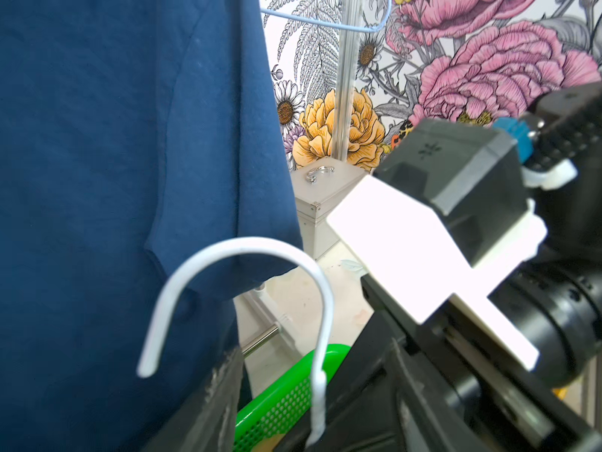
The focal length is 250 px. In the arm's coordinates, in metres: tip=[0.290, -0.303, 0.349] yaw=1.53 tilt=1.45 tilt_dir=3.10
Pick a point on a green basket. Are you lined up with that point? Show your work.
Green basket: at (270, 415)
Spot straight below the gripper: (313, 403)
Offset right in the image ≈ -0.044 m
Offset up in the image ≈ 0.084 m (measured parallel to the ground, though from here the point appears below the landing spot)
Image right, in the arm's axes = (cos(yaw), sin(yaw)) = (cos(1.53), sin(1.53)) = (0.041, 0.999)
Image up, in the arm's axes = (-sin(yaw), cos(yaw)) = (-0.999, 0.041)
Move = offset right × image right + offset up × image up = -0.044 × (0.041, 0.999) + 0.084 × (-0.999, 0.041) = (-0.086, -0.041) m
Target = tip + move = (0.290, -0.303) + (-0.086, -0.041) = (0.204, -0.344) m
Distance to move = √((-0.086)² + (-0.041)²) = 0.095 m
Lined up (within 0.02 m)? 0.095 ≥ 0.02, so no
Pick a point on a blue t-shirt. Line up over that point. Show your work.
Blue t-shirt: at (125, 164)
Spot straight below the gripper: (313, 403)
Offset right in the image ≈ -0.146 m
Offset up in the image ≈ 0.129 m
Image right, in the arm's axes = (cos(yaw), sin(yaw)) = (cos(1.53), sin(1.53)) = (0.041, 0.999)
Image up, in the arm's axes = (-sin(yaw), cos(yaw)) = (-0.999, 0.041)
Move = offset right × image right + offset up × image up = -0.146 × (0.041, 0.999) + 0.129 × (-0.999, 0.041) = (-0.135, -0.141) m
Target = tip + move = (0.290, -0.303) + (-0.135, -0.141) = (0.155, -0.444) m
Distance to move = √((-0.135)² + (-0.141)²) = 0.195 m
Lined up already (within 0.02 m)? 0.195 ≥ 0.02, so no
